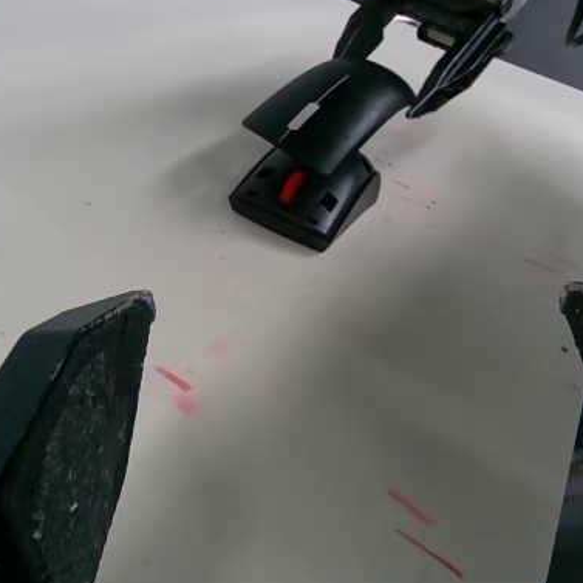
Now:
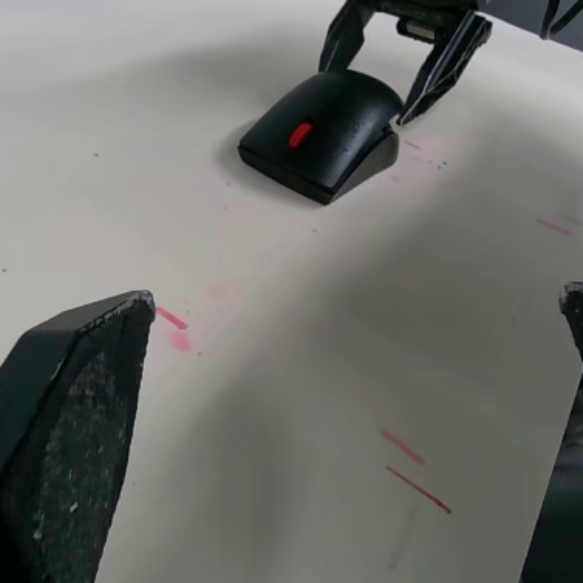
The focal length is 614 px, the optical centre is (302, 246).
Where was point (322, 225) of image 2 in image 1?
[319, 271]
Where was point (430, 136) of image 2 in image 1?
[420, 174]
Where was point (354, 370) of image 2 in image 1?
[358, 426]
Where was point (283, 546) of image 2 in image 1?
out of view
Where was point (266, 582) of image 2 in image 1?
out of view
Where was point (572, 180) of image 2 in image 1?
[556, 215]
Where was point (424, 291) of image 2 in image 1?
[421, 339]
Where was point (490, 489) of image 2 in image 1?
[498, 547]
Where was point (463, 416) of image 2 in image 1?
[467, 471]
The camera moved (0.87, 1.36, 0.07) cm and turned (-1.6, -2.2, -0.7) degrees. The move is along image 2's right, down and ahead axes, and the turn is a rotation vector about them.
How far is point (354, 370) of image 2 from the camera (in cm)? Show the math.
Match in image 1: (358, 426)
Lens distortion: small
Corrected for the turn = (358, 426) rotated by (1.6, 2.2, 0.7) degrees = (379, 409)
Shift in y = 409 - 370 = 39 px
Pixels from centre = 409 - 246 = 163 px
Depth = (focal length * move down - pixels from centre * move ahead) / shift = (614 * 1.36 - 163 * 0.07) / 39 = (835.04 - 11.41) / 39 = 823.63 / 39 = 21.1 cm
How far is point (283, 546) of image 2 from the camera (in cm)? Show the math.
Match in image 1: out of view, so can't triangulate
Estimated depth ~ 15.2 cm
